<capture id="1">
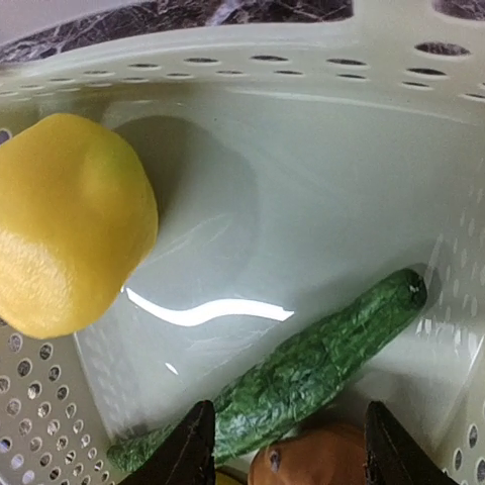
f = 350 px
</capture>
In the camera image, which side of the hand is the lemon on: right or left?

left

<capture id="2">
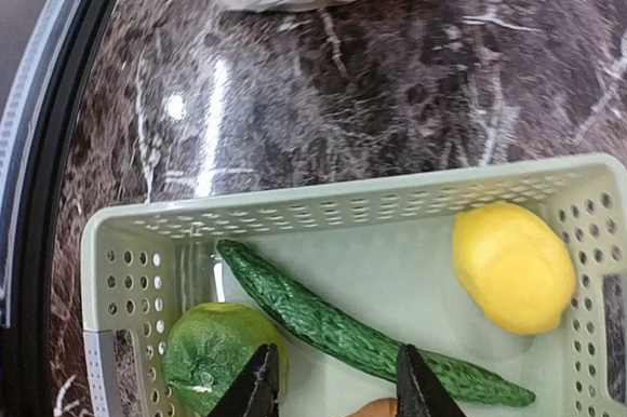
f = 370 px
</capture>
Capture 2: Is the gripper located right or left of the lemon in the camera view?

left

